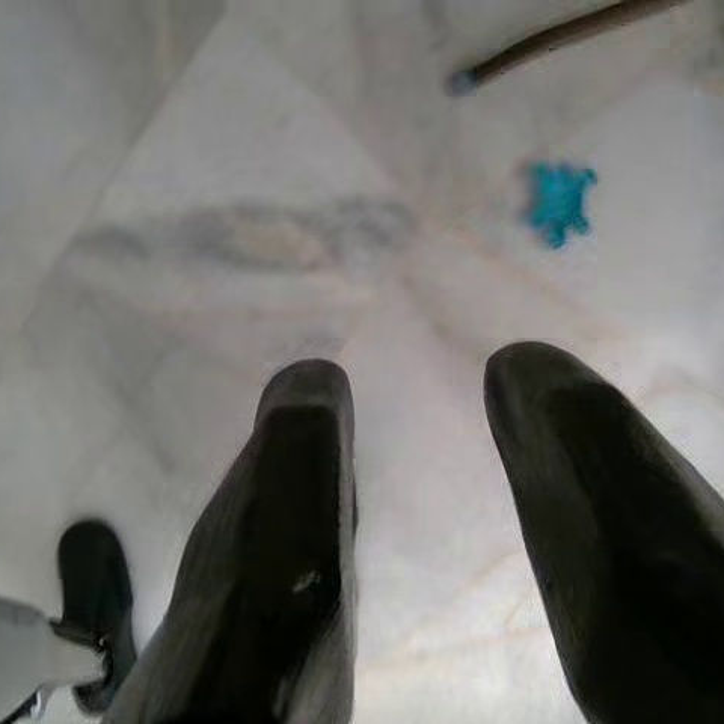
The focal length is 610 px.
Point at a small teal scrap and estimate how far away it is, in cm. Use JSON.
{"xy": [558, 198], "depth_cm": 63.6}
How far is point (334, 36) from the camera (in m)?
0.68
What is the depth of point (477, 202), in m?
0.66
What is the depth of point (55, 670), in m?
0.47
